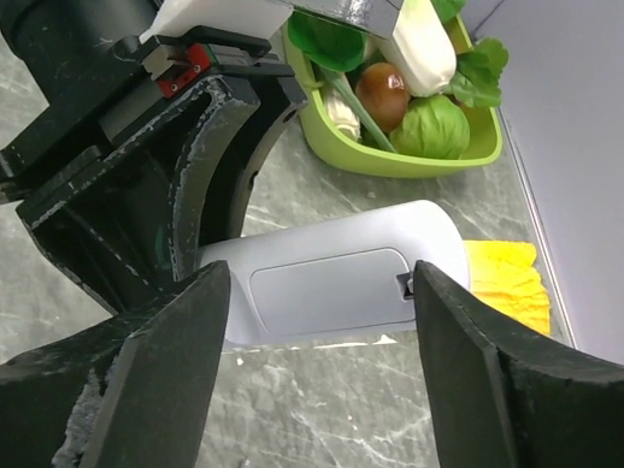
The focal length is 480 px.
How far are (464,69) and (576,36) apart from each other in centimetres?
21.4

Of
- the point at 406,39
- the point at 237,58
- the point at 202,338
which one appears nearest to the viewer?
the point at 202,338

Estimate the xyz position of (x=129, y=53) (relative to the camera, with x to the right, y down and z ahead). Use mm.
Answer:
(-53, -52, 137)

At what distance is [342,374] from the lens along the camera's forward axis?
18.75 inches

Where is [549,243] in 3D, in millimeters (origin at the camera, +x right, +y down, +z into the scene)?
(359, 15, 697)

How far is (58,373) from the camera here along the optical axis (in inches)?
2.64

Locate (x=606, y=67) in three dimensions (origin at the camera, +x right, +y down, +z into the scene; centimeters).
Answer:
(40.5, -22.8, 61.9)

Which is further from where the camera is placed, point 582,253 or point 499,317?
point 582,253

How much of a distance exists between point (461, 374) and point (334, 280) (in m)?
0.083

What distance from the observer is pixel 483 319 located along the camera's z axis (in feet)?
0.313

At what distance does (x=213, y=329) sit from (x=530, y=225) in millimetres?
661

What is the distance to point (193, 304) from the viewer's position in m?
0.116

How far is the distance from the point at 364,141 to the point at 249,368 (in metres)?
0.276

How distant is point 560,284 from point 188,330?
686 millimetres

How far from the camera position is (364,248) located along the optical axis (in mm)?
163

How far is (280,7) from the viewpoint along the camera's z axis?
0.504 feet

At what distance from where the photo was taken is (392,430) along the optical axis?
475mm

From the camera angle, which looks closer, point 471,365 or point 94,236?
point 471,365

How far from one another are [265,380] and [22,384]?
404 mm

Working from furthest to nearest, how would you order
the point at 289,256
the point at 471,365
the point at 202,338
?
the point at 289,256 → the point at 202,338 → the point at 471,365

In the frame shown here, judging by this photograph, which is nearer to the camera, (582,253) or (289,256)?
(289,256)

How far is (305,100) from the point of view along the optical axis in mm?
187

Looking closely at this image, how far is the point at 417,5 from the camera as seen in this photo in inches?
20.16
